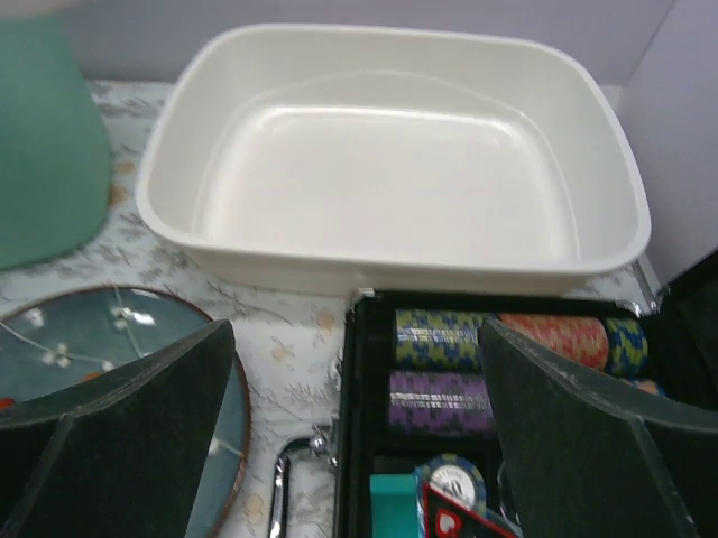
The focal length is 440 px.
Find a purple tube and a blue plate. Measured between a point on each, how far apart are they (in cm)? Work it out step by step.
Purple tube: pixel (430, 404), depth ≈ 25.4 cm
Blue plate: pixel (63, 339), depth ≈ 30.0 cm
Offset in the image plane ≈ 24.6 cm
Depth offset = 30.0 - 25.4 = 4.6 cm
Total distance = sqrt(offset in the image plane^2 + depth offset^2) = sqrt(24.6^2 + 4.6^2) = 25.0 cm
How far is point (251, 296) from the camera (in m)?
0.34
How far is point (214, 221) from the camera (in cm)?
37.7
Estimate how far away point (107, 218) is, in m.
0.38
